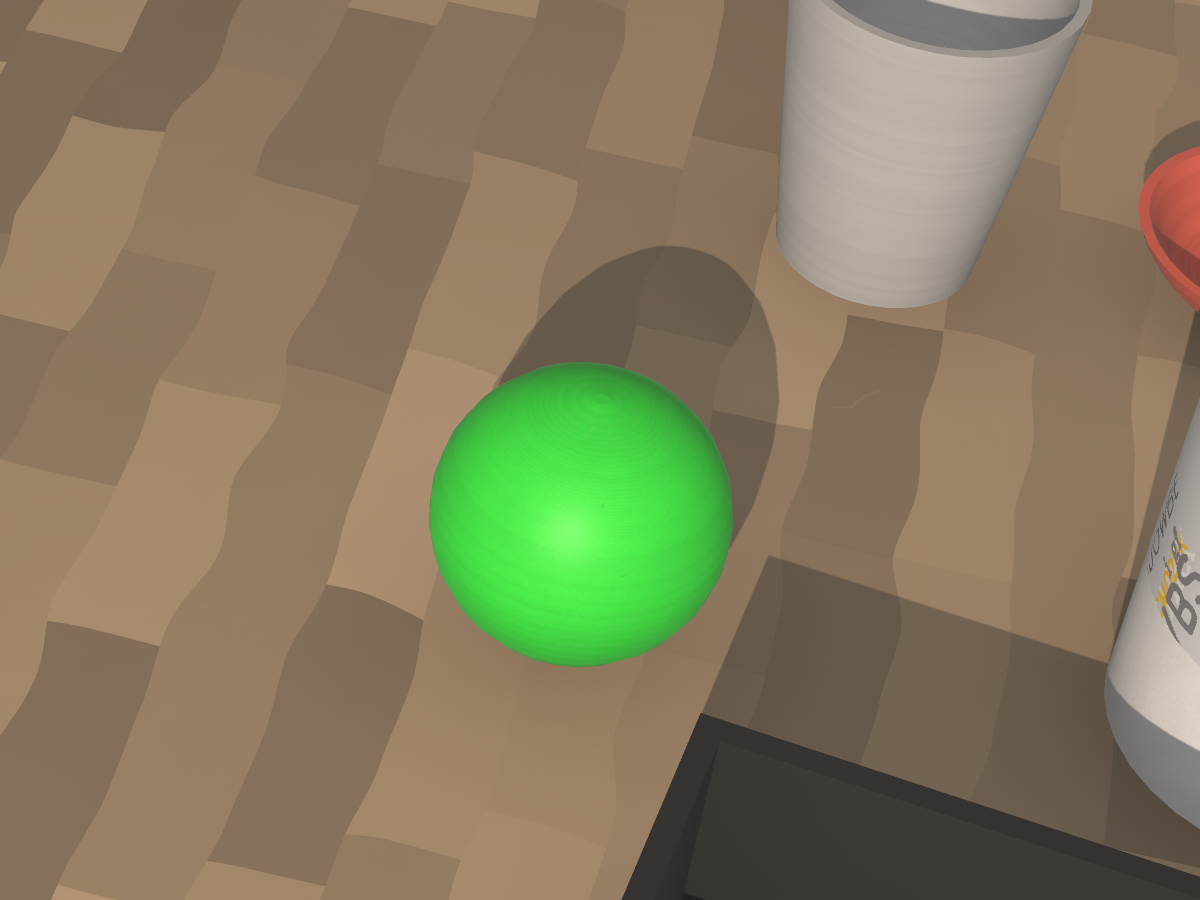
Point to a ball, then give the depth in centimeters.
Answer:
(581,514), 66.7 centimeters

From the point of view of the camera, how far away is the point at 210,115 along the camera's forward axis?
2.782ft

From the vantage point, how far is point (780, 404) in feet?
2.595

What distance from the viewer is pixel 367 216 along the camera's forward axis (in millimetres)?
825

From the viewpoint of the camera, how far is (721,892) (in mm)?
649

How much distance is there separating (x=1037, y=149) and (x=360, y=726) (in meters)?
0.301

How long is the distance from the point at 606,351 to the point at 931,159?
9.3 centimetres

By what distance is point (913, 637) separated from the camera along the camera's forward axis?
735 millimetres

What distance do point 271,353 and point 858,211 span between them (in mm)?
152

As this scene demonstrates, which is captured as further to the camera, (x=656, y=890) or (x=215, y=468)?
(x=215, y=468)

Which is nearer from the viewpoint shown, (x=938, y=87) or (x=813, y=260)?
(x=938, y=87)

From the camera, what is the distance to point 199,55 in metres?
0.868

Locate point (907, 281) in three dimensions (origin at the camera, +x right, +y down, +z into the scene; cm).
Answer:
(7.9, -4.3, 81.9)

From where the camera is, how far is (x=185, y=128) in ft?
2.763

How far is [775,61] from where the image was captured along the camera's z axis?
904 mm

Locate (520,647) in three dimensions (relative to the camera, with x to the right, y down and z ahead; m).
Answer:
(-0.017, 0.043, 0.690)

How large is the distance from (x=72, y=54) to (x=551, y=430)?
25.0 centimetres

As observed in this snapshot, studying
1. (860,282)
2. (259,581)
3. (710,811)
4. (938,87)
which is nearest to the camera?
(710,811)
